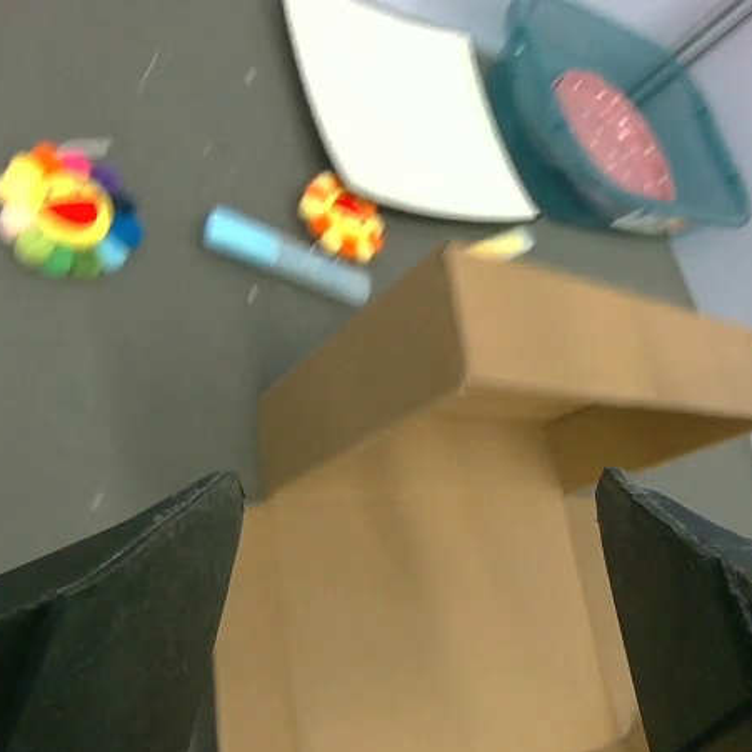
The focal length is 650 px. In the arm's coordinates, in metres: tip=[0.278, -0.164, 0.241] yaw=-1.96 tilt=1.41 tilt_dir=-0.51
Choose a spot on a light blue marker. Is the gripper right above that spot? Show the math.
Light blue marker: pixel (239, 237)
Going straight down, the gripper lands at: (148, 623)
Offset right in the image: about 0.003 m
Offset up in the image: about 0.226 m
Image right, in the arm's axes = (cos(yaw), sin(yaw)) = (cos(-1.96), sin(-1.96)) = (-0.379, -0.925)
Image up, in the arm's axes = (-sin(yaw), cos(yaw)) = (0.925, -0.379)
Move = offset right * image right + offset up * image up = 0.003 * (-0.379, -0.925) + 0.226 * (0.925, -0.379) = (0.208, -0.088) m
New position = tip + move = (0.278, -0.164) + (0.208, -0.088) = (0.486, -0.252) m
Length of the move = sqrt(0.208^2 + (-0.088)^2) = 0.226 m
Lined up (within 0.02 m)? 0.226 >= 0.02, so no
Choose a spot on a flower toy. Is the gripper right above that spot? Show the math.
Flower toy: pixel (67, 220)
Going straight down, the gripper lands at: (148, 623)
Offset right in the image: about -0.087 m
Offset up in the image: about 0.190 m
Image right, in the arm's axes = (cos(yaw), sin(yaw)) = (cos(-1.96), sin(-1.96)) = (-0.379, -0.925)
Image up, in the arm's axes = (-sin(yaw), cos(yaw)) = (0.925, -0.379)
Move = offset right * image right + offset up * image up = -0.087 * (-0.379, -0.925) + 0.190 * (0.925, -0.379) = (0.209, 0.008) m
New position = tip + move = (0.278, -0.164) + (0.209, 0.008) = (0.487, -0.156) m
Length of the move = sqrt(0.209^2 + 0.008^2) = 0.209 m
Lined up (within 0.02 m)? 0.209 >= 0.02, so no
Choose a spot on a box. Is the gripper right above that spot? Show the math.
Box: pixel (421, 646)
Going straight down, the gripper lands at: (148, 623)
Offset right in the image: about 0.161 m
Offset up in the image: about 0.005 m (as if seen from straight overhead; perspective puts the point's pixel below the landing spot)
Image right, in the arm's axes = (cos(yaw), sin(yaw)) = (cos(-1.96), sin(-1.96)) = (-0.379, -0.925)
Image up, in the arm's axes = (-sin(yaw), cos(yaw)) = (0.925, -0.379)
Move = offset right * image right + offset up * image up = 0.161 * (-0.379, -0.925) + 0.005 * (0.925, -0.379) = (-0.056, -0.151) m
New position = tip + move = (0.278, -0.164) + (-0.056, -0.151) = (0.222, -0.315) m
Length of the move = sqrt((-0.056)^2 + (-0.151)^2) = 0.161 m
Lined up (within 0.02 m)? 0.161 >= 0.02, so no
